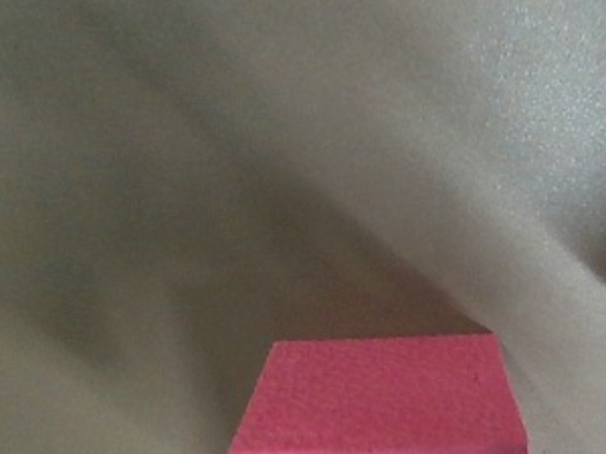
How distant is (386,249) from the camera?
203mm

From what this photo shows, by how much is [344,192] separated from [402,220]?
0.017 meters

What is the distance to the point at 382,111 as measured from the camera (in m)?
0.195

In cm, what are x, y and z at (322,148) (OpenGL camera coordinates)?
(0.5, 2.0, -19.9)

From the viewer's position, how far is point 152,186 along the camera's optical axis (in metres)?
0.207

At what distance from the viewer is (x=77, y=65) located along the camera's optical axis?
0.202 metres

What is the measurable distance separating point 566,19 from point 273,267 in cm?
9.8

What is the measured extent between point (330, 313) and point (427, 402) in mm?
46

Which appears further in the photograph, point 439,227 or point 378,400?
point 439,227

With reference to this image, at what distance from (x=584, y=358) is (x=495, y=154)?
0.061 meters

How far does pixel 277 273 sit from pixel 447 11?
80 mm

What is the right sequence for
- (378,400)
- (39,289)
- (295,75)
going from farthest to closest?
(39,289) → (295,75) → (378,400)

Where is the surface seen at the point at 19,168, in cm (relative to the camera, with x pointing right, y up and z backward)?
(-7.1, 1.5, -21.1)

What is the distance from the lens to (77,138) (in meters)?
0.207

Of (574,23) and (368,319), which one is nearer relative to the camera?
(574,23)

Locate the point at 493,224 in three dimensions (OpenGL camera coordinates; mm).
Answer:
(49, 0, -198)

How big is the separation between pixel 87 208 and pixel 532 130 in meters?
0.115

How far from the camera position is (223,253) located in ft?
0.686

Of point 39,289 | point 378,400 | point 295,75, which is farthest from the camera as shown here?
point 39,289

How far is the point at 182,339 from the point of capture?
0.710ft

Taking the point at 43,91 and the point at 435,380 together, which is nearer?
the point at 435,380

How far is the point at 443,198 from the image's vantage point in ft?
0.651

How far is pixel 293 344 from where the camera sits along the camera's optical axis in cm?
21.0
